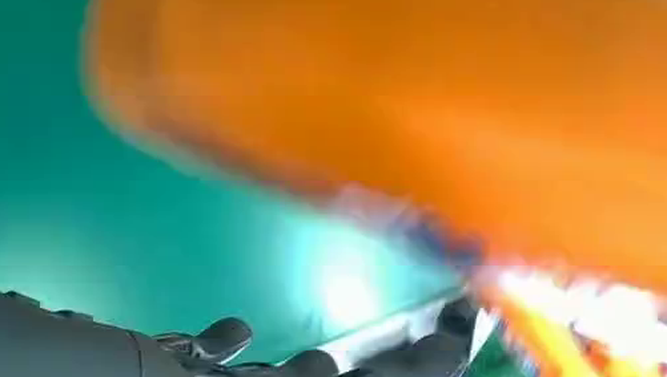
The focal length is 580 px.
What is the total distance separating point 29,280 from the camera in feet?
1.386

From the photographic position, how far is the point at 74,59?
309 mm

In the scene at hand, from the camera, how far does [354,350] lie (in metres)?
0.835

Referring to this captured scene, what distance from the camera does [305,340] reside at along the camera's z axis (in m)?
0.731

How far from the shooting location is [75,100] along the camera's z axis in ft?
1.074

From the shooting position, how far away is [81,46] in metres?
0.305

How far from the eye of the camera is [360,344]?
823 mm

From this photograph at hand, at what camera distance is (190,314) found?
0.561 metres
